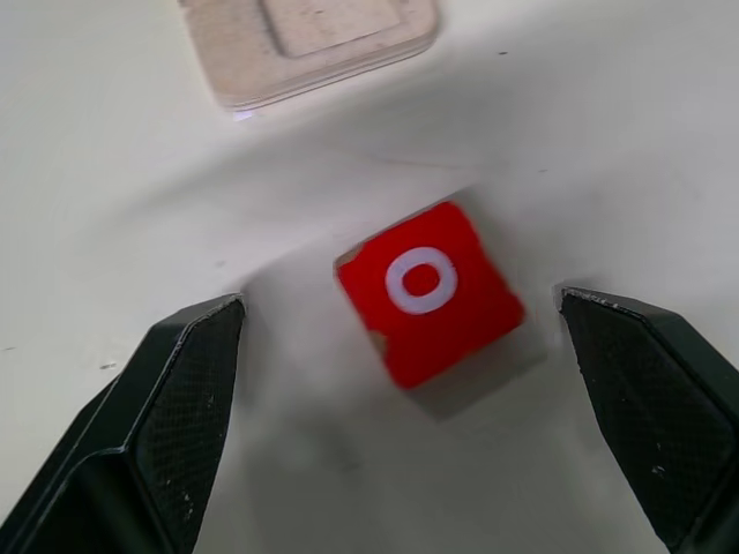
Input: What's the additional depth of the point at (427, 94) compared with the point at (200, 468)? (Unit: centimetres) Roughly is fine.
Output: 5cm
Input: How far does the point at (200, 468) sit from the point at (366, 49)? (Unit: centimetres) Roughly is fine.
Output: 11cm
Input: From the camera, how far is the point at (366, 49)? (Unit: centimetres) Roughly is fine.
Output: 12cm
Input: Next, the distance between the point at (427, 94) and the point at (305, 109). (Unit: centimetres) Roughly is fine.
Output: 3cm
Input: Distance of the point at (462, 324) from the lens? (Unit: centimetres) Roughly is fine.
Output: 10cm
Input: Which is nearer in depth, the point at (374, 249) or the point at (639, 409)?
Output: the point at (639, 409)
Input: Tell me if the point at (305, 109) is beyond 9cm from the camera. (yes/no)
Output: yes
